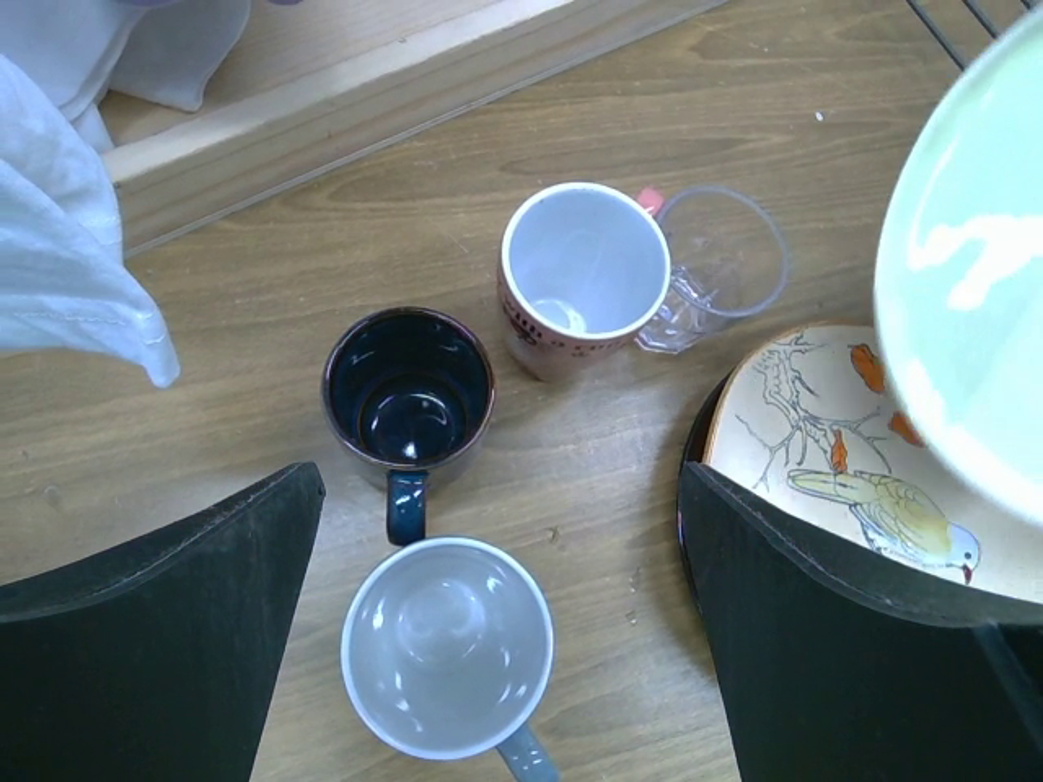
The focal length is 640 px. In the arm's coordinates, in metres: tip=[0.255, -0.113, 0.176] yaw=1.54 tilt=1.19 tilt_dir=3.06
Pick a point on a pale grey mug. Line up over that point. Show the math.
Pale grey mug: pixel (447, 642)
Spot straight below the gripper: (464, 544)
Gap right in the picture ≈ -0.007 m
Gap up in the picture ≈ -0.043 m
Picture right, in the arm's axes = (cos(yaw), sin(yaw)) = (cos(1.54), sin(1.54)) = (0.031, 1.000)
Picture up, in the arm's axes = (-sin(yaw), cos(yaw)) = (-1.000, 0.031)
Move = gap right * picture right + gap up * picture up = -0.007 * (0.031, 1.000) + (-0.043) * (-1.000, 0.031) = (0.043, -0.008) m
Goal = tip + move = (0.255, -0.113) + (0.043, -0.008) = (0.298, -0.121) m
Length of the move = sqrt(0.043^2 + (-0.008)^2) = 0.044 m
Lined up before the move (within 0.02 m)? 0.044 >= 0.02, so no
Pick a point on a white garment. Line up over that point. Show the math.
White garment: pixel (70, 294)
Spot straight below the gripper: (464, 544)
Gap right in the picture ≈ -0.093 m
Gap up in the picture ≈ 0.034 m
Picture right, in the arm's axes = (cos(yaw), sin(yaw)) = (cos(1.54), sin(1.54)) = (0.031, 1.000)
Picture up, in the arm's axes = (-sin(yaw), cos(yaw)) = (-1.000, 0.031)
Move = gap right * picture right + gap up * picture up = -0.093 * (0.031, 1.000) + 0.034 * (-1.000, 0.031) = (-0.037, -0.092) m
Goal = tip + move = (0.255, -0.113) + (-0.037, -0.092) = (0.218, -0.205) m
Length of the move = sqrt((-0.037)^2 + (-0.092)^2) = 0.099 m
Lined up before the move (within 0.02 m)? 0.099 >= 0.02, so no
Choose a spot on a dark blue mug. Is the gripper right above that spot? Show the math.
Dark blue mug: pixel (408, 378)
Spot straight below the gripper: (464, 544)
Gap right in the picture ≈ -0.029 m
Gap up in the picture ≈ 0.071 m
Picture right, in the arm's axes = (cos(yaw), sin(yaw)) = (cos(1.54), sin(1.54)) = (0.031, 1.000)
Picture up, in the arm's axes = (-sin(yaw), cos(yaw)) = (-1.000, 0.031)
Move = gap right * picture right + gap up * picture up = -0.029 * (0.031, 1.000) + 0.071 * (-1.000, 0.031) = (-0.072, -0.027) m
Goal = tip + move = (0.255, -0.113) + (-0.072, -0.027) = (0.183, -0.140) m
Length of the move = sqrt((-0.072)^2 + (-0.027)^2) = 0.077 m
Lined up (within 0.02 m)? 0.077 >= 0.02, so no
